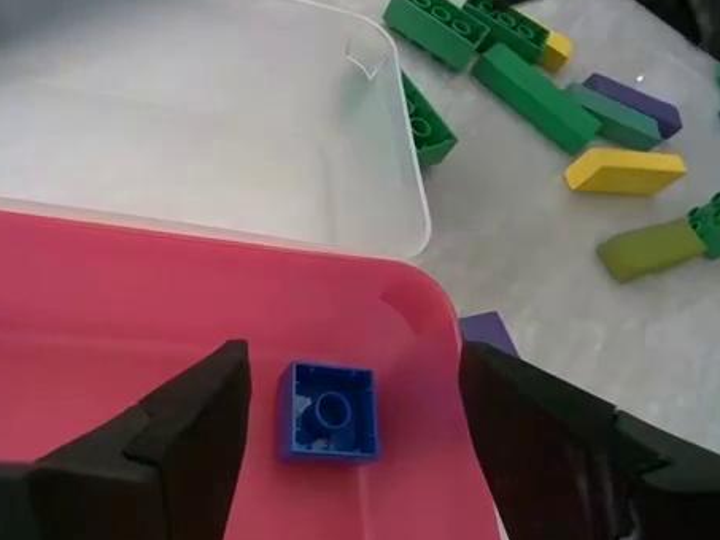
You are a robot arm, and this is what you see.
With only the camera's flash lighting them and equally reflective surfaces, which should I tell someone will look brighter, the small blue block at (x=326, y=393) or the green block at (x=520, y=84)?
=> the small blue block
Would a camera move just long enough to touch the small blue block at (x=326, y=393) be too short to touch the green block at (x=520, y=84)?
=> yes
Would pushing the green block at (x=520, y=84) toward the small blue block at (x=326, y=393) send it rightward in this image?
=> no
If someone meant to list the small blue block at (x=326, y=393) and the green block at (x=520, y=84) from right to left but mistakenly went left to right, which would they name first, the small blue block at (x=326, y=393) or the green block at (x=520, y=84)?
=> the small blue block
